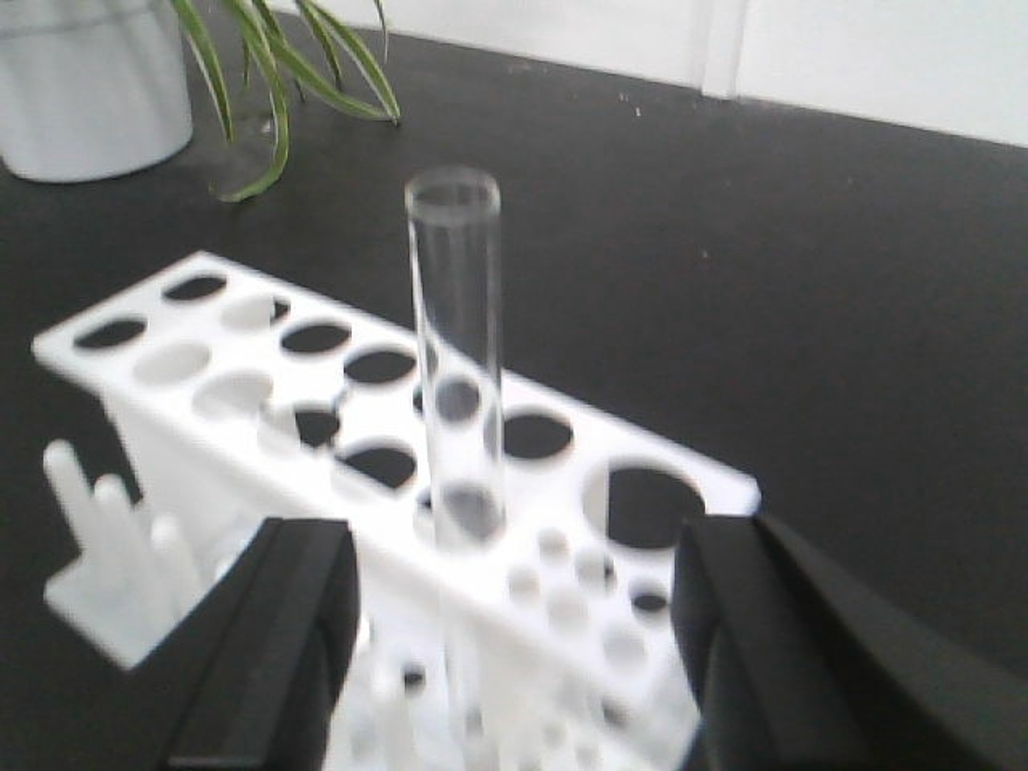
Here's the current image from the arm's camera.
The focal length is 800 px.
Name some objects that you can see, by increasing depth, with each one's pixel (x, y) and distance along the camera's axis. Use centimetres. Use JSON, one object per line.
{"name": "white test tube rack", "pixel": [235, 397], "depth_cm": 26.0}
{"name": "white plant pot", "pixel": [90, 89], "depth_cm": 53.6}

